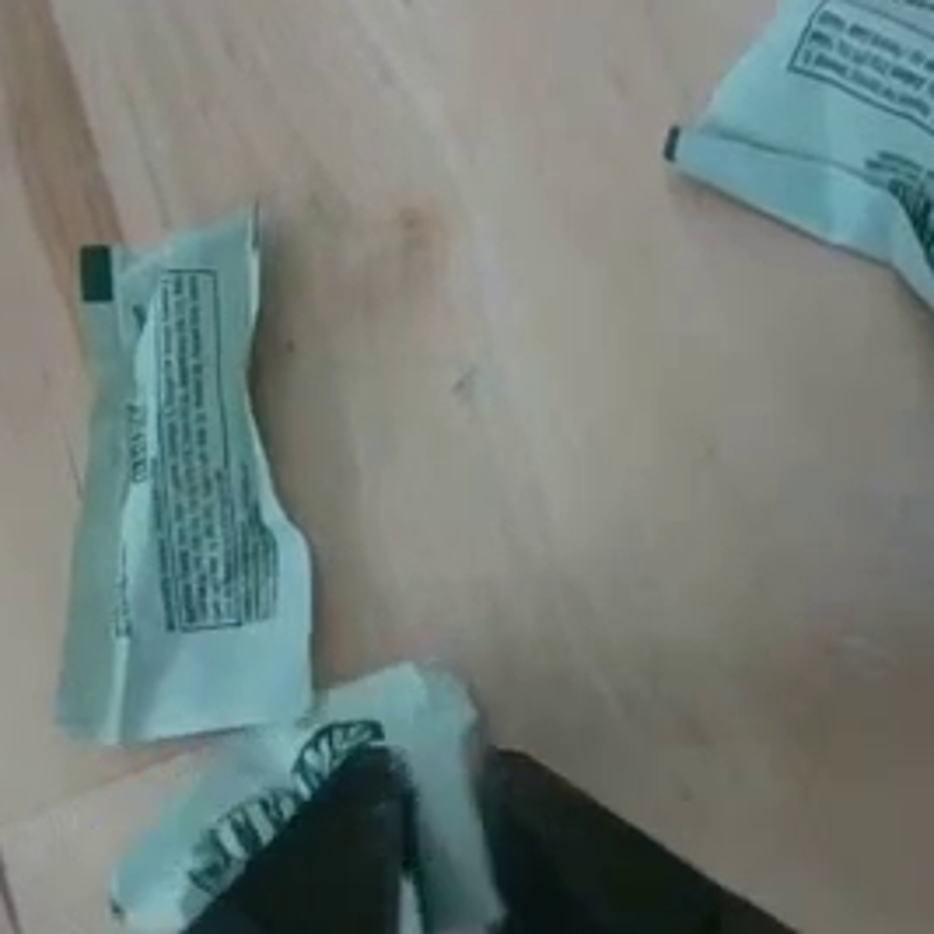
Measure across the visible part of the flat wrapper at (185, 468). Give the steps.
True size: about 6.1 cm
Endpoints: (185, 236), (185, 736)
Size in pixels = 736 - 236 = 500 px
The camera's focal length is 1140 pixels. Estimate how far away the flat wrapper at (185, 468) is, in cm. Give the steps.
Depth = focal length * true size / size in pixels = 1140 * 6.1 / 500 = 13.9 cm
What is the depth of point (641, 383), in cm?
11.8
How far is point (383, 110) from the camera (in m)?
0.132
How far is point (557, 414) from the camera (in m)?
0.121
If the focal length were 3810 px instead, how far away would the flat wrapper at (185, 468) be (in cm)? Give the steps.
Depth = focal length * true size / size in pixels = 3810 * 6.1 / 500 = 46.5 cm
